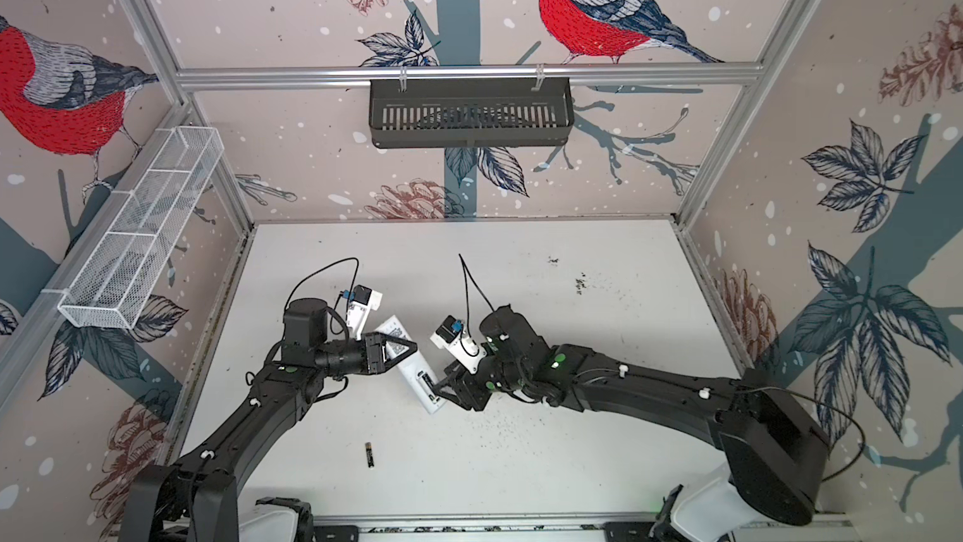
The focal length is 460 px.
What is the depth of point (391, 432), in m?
0.881
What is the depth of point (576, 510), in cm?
78.9
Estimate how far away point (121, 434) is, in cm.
81.7
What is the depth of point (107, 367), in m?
0.791
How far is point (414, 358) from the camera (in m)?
0.799
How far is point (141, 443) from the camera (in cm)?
86.8
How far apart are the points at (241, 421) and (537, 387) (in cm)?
37.5
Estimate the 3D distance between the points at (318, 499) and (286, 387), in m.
0.332
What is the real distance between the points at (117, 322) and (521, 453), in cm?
69.8
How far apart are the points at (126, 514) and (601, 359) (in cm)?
54.1
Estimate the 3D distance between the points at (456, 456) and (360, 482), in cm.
17.7
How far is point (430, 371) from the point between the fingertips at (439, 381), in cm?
2.7
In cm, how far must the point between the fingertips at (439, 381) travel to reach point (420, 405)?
5.2
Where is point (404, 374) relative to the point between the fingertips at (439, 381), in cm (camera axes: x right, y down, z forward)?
-6.1, -1.9, -2.3
